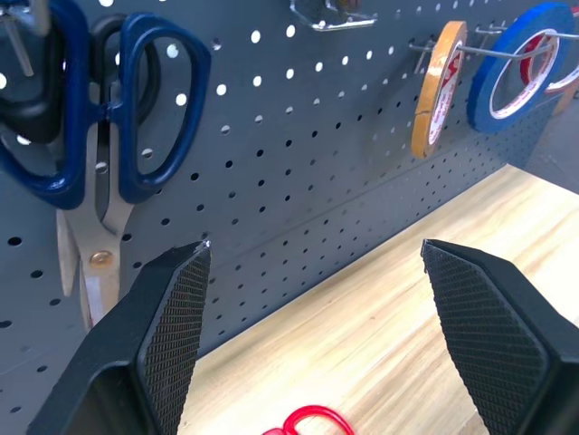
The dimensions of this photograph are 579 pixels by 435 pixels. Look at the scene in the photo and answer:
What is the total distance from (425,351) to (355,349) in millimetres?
65

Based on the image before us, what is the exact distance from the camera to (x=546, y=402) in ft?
0.201

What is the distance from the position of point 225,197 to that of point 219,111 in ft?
0.201

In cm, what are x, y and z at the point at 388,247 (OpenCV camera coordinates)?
(11.9, 3.4, 42.9)

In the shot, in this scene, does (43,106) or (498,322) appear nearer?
(498,322)

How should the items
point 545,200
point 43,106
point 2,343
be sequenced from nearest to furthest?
point 43,106 < point 2,343 < point 545,200

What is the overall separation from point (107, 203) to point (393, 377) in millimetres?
271

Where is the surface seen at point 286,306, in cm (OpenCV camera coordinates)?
(-0.3, 8.9, 36.4)

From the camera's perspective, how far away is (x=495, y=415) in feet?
0.239

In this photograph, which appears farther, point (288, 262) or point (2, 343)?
point (288, 262)

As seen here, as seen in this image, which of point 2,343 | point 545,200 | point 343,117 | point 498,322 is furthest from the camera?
point 545,200

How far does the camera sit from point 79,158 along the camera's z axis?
0.127 meters

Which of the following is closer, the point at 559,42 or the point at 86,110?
the point at 86,110

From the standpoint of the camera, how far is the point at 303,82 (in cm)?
22.7

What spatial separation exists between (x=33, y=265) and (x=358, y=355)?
26.2 cm

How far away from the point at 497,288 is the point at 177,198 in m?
0.184

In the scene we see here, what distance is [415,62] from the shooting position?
286 millimetres

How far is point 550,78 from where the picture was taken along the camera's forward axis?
0.364 metres

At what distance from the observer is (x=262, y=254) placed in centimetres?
30.6

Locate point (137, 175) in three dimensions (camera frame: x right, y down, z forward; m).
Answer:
(-0.064, -0.019, 0.149)

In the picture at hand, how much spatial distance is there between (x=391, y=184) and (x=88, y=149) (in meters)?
0.304

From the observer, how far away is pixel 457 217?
1.552 ft

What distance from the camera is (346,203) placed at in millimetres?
339
